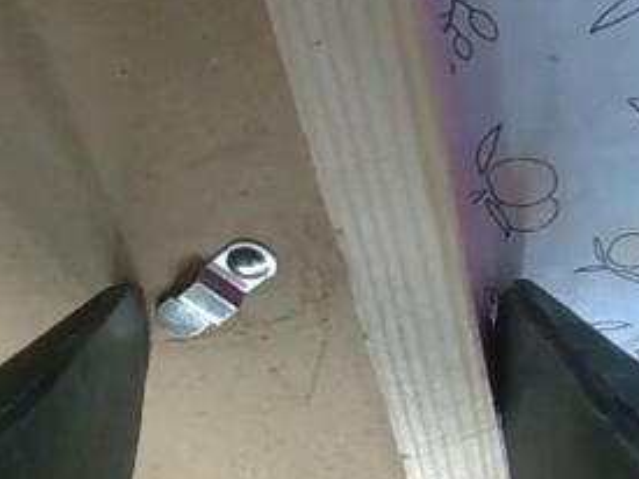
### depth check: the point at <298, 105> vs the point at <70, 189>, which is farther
The point at <70, 189>.

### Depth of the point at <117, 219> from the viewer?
~0.141 m.

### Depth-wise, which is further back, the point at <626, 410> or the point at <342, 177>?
The point at <342, 177>.

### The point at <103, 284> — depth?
~0.151 m.

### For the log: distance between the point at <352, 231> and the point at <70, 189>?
~0.041 m.

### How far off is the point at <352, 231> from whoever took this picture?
~0.125 m.

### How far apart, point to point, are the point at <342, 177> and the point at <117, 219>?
~0.038 m.

